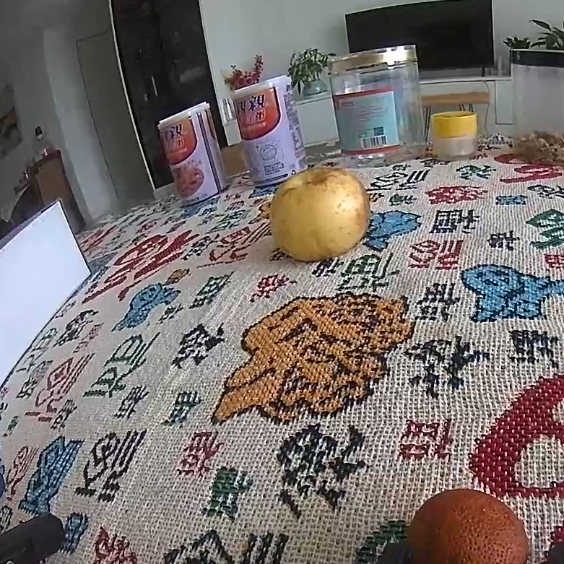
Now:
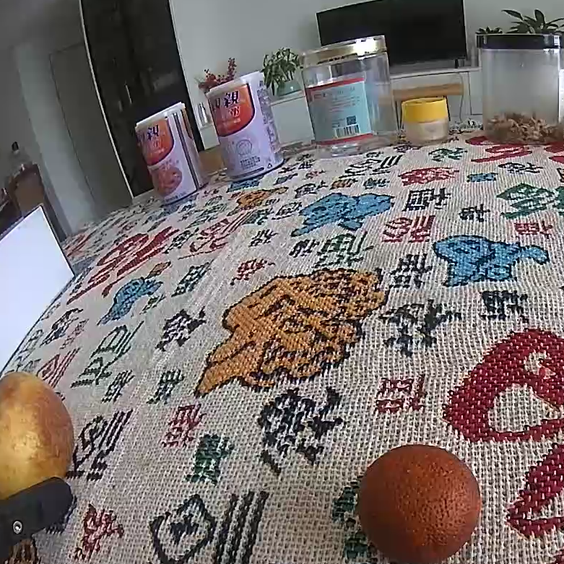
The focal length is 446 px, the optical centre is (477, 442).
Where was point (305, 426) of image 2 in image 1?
[327, 467]
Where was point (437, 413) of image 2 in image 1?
[463, 463]
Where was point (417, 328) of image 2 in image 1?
[444, 368]
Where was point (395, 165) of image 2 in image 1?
[422, 180]
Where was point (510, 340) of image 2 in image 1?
[539, 386]
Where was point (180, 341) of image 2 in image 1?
[197, 359]
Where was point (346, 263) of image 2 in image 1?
[371, 288]
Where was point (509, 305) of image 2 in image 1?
[539, 347]
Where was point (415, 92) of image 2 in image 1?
[442, 100]
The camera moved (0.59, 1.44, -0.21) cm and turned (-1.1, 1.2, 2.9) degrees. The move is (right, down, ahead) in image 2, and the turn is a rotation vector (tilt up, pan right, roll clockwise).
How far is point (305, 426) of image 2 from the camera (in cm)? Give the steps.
Same point in image 1: (327, 467)
Lens distortion: too large to triangulate
Depth by eye ≈ 15.2 cm
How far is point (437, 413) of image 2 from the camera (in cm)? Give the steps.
Same point in image 1: (463, 463)
Lens distortion: small
Without the rotation = (463, 463) rotated by (1.1, -1.2, -2.9) degrees = (455, 455)
Parallax in y = 455 - 413 = 42 px
Pixels from centre = 455 - 442 = 13 px
Depth = (focal length * move down - pixels from centre * move ahead) / parallax = (446 * 1.44 - 13 * (-0.21)) / 42 = (642.24 - (-2.73)) / 42 = 644.97 / 42 = 15.4 cm
